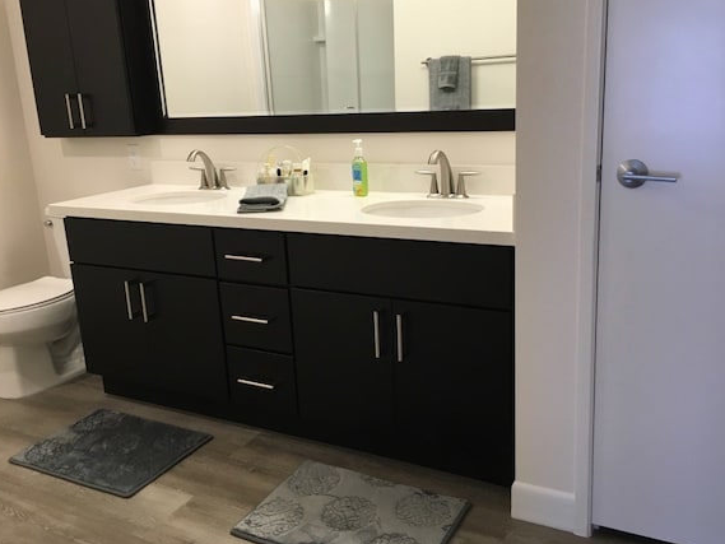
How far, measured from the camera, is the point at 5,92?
3.38 metres

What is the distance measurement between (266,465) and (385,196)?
3.39ft

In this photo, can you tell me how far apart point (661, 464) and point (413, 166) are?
130 centimetres

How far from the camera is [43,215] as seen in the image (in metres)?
3.60

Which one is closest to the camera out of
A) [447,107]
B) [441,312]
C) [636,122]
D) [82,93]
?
[636,122]

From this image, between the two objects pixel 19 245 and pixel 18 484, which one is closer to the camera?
pixel 18 484

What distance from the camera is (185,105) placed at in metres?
3.00

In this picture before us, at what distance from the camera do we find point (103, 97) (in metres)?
2.98

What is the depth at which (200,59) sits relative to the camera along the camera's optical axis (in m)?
2.94

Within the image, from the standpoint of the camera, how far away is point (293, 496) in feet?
7.03

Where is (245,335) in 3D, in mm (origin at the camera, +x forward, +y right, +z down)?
(2416, -411, 223)

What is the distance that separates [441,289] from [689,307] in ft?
2.17

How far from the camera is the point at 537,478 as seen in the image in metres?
1.95

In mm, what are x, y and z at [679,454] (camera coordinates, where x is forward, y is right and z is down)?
(1735, 802, 460)

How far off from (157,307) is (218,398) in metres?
0.41

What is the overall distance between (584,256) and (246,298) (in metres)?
1.16

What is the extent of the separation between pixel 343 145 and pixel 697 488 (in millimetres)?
1665

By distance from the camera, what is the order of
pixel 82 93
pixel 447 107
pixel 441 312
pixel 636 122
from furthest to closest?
pixel 82 93 > pixel 447 107 > pixel 441 312 > pixel 636 122

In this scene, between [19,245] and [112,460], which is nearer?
[112,460]

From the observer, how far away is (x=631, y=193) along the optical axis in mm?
1632

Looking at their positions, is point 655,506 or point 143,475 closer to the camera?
point 655,506

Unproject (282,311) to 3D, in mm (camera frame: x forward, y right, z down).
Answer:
(2304, -269, 132)

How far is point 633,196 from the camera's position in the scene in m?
1.63
